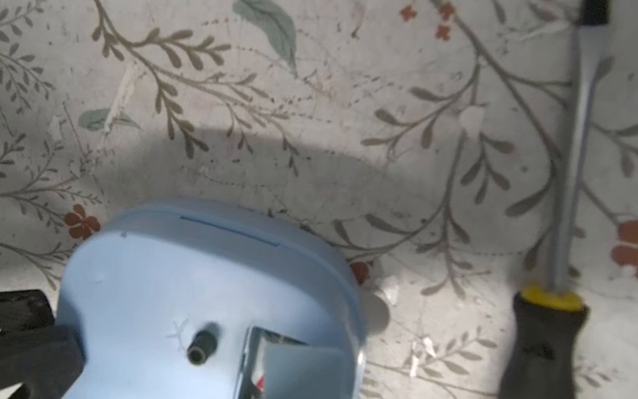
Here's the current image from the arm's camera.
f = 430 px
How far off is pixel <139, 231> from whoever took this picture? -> About 10.9 cm
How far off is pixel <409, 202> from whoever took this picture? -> About 13.9 cm
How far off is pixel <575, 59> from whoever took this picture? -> About 12.6 cm
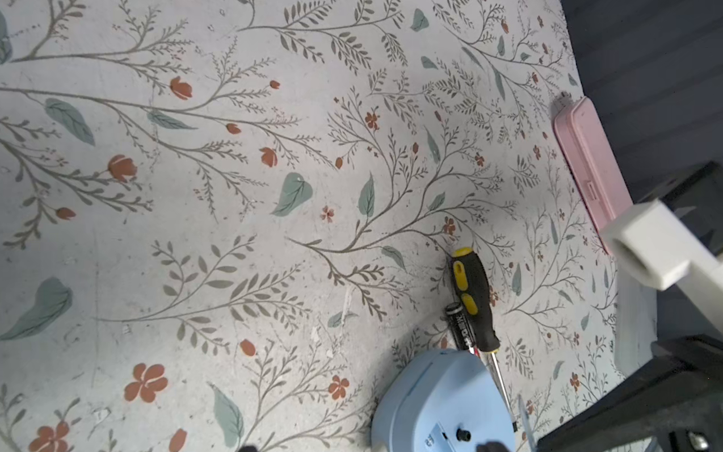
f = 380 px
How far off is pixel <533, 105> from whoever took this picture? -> About 47.7 cm
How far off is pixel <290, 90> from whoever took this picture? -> About 25.2 cm
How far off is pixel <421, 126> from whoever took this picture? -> About 32.9 cm
